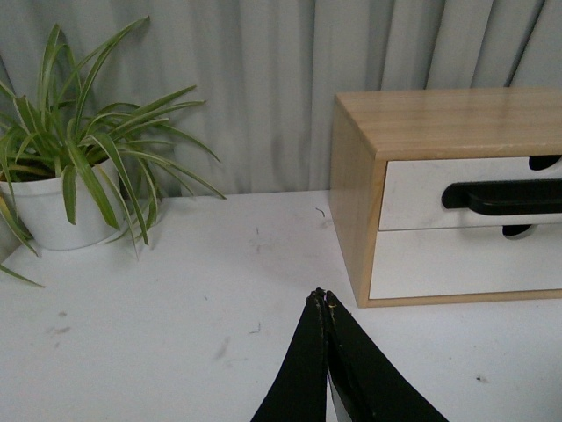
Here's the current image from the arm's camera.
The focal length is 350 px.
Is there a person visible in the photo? No.
For this image, is the point at (551, 265) less than 1000 mm away from the camera? Yes
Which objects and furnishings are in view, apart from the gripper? A potted plant, a wooden box with a white front, a black object, a curtain and a white surface.
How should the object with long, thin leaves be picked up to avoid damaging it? Grip the pot, not the leaves.
